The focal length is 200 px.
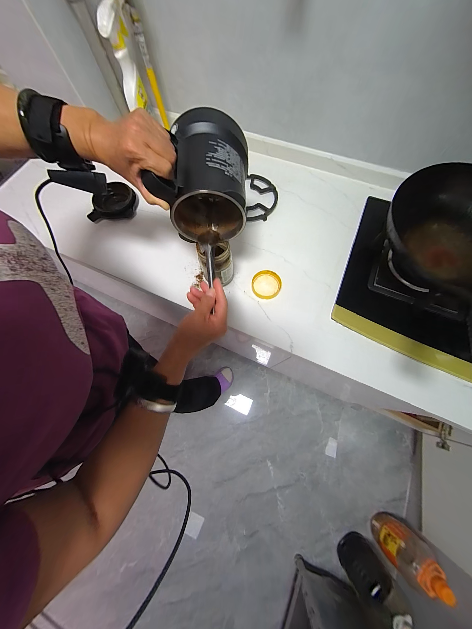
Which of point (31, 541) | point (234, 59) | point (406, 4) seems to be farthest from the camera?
point (234, 59)

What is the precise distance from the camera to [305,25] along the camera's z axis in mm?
428

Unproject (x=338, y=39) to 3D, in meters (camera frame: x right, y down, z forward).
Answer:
(0.217, -0.581, 0.424)

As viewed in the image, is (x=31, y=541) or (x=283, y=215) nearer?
(x=31, y=541)

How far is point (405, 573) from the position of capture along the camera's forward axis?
0.824 metres

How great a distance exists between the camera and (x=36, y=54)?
0.489 meters

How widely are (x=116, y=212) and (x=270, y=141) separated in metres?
0.514

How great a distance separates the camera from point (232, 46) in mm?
494

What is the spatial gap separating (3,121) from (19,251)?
0.621ft

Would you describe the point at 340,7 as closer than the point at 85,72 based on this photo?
Yes

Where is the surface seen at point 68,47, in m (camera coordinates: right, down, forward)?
(-0.401, -0.641, 0.481)

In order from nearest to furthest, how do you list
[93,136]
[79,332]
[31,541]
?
1. [31,541]
2. [79,332]
3. [93,136]

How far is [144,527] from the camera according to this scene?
38.88 inches

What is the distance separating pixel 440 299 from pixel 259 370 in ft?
2.883

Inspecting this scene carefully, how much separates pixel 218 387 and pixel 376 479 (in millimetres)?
946

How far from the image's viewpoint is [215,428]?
1.140m

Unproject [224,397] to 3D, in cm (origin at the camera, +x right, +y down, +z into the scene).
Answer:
(-7.0, 50.2, 121.0)

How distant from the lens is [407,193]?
1.416ft

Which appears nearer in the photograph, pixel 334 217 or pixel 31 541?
pixel 31 541

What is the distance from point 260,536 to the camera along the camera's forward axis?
0.997 meters

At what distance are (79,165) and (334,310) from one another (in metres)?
0.544

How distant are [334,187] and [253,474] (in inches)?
52.22

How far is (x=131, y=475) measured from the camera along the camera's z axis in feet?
0.797
